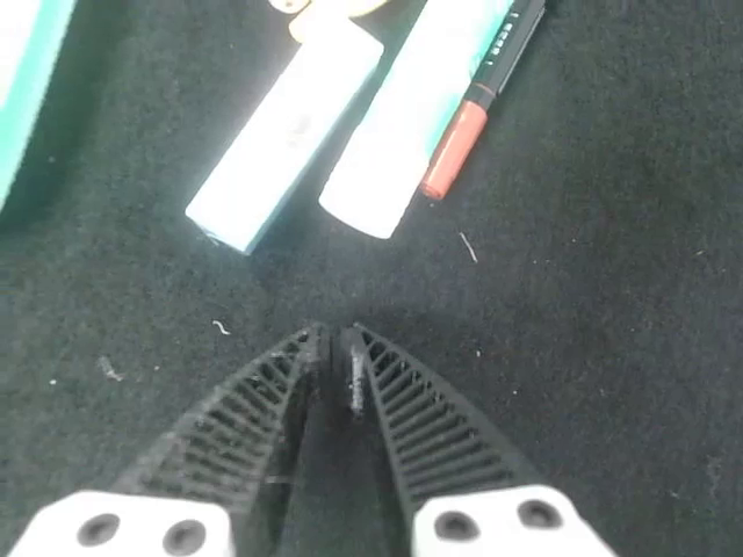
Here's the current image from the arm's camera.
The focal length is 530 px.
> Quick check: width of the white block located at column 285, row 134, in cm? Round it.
roughly 2 centimetres
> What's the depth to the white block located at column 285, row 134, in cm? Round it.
Somewhere near 13 centimetres.
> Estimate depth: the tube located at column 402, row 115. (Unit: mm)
I'd say 131 millimetres.
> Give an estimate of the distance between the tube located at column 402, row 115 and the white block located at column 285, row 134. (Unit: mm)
I get 29 millimetres.
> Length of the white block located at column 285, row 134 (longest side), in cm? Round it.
My estimate is 6 centimetres.
